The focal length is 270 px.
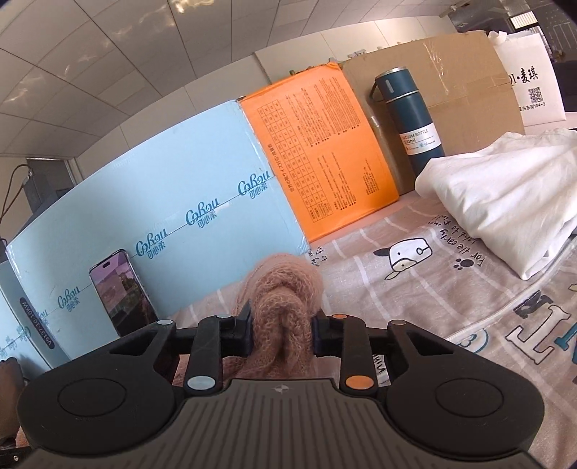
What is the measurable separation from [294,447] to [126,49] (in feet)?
9.870

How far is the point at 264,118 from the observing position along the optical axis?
0.427 m

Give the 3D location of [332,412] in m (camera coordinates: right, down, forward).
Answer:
(0.011, 0.035, 0.046)

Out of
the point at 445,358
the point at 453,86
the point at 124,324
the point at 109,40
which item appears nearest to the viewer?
the point at 445,358

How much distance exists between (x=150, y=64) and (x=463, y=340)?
11.339 feet

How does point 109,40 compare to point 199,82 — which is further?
point 199,82

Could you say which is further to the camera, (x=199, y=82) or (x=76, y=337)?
(x=199, y=82)

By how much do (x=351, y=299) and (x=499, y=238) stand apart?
0.500ft

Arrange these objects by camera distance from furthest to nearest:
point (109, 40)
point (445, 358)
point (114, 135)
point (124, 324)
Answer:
1. point (114, 135)
2. point (109, 40)
3. point (124, 324)
4. point (445, 358)

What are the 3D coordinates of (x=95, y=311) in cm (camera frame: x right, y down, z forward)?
(-28.3, 10.9, 33.5)

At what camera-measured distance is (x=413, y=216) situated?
371 mm

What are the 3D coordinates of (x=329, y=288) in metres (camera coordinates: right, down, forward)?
(0.050, 0.048, 0.267)

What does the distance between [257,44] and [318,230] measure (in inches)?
155.09

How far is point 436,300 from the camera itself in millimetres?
188

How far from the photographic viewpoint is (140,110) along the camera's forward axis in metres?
3.395

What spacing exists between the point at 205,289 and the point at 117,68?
2.987m

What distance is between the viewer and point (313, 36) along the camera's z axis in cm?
340.3

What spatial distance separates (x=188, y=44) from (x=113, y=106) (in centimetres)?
131.4

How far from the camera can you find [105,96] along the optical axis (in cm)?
242.5

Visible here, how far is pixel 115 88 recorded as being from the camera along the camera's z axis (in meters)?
2.391

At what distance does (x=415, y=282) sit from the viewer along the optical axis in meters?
0.224

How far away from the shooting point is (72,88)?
1.809 metres

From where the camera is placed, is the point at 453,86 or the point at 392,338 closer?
the point at 392,338
